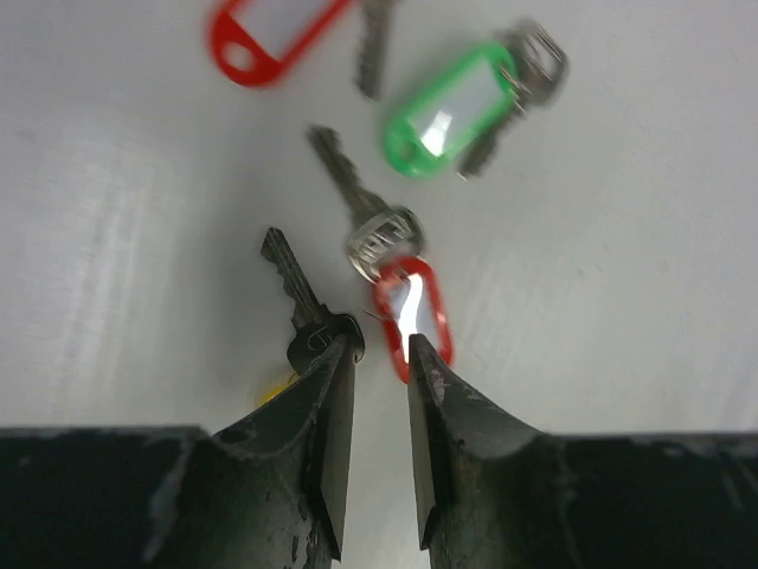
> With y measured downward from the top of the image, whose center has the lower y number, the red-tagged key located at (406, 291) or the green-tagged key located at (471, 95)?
The green-tagged key
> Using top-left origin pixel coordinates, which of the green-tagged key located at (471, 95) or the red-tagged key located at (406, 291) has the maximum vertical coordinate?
The red-tagged key
